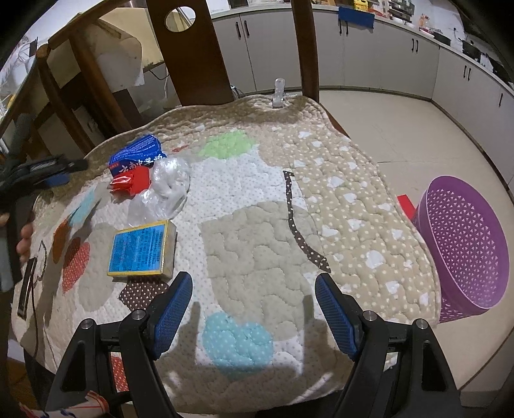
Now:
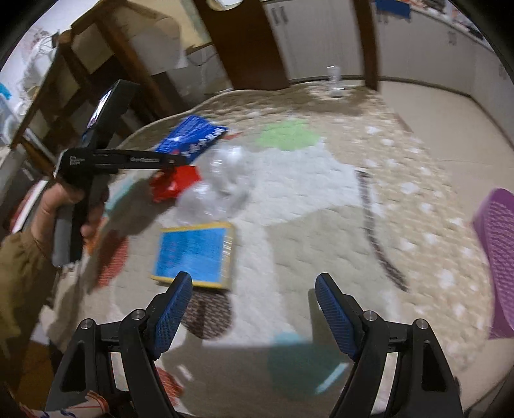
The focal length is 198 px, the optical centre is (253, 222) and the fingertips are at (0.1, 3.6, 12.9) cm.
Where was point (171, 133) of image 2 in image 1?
[125, 149]
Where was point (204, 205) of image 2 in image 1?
[149, 208]
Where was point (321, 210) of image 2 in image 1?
[247, 206]
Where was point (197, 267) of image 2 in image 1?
[142, 261]
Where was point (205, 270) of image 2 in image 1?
[149, 263]
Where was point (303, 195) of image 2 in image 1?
[233, 196]
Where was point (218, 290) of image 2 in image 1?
[160, 279]
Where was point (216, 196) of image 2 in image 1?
[158, 200]
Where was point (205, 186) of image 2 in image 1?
[149, 192]
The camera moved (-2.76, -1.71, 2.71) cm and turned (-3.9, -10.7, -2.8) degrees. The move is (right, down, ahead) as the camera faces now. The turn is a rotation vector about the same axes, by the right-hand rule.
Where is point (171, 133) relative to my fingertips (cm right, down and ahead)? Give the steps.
In image 1: (125, 149)
Lens distortion: too large to triangulate
Depth ≈ 27.0 cm
Right of the camera ≈ -12.8 cm
Down from the camera ≈ -13.9 cm
Offset = (right, down, depth) − fingertips = (-12.8, -13.9, 27.0) − (0.1, 3.6, 12.9) = (-12.9, -17.5, 14.1) cm
Between the fingers? no
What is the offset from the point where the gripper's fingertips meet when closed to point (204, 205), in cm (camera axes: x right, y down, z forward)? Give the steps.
In image 1: (149, 208)
Lens distortion: too large to triangulate
Depth ≈ 19.5 cm
Right of the camera = (x − centre x) × depth ÷ focal length = (204 − 253) × 19.5 ÷ 198 = -4.8 cm
Down from the camera = (y − centre y) × depth ÷ focal length = (205 − 222) × 19.5 ÷ 198 = -1.7 cm
Offset = (right, down, depth) − fingertips = (-4.8, -1.7, 19.5) − (0.1, 3.6, 12.9) = (-4.9, -5.3, 6.6) cm
Between the fingers? no
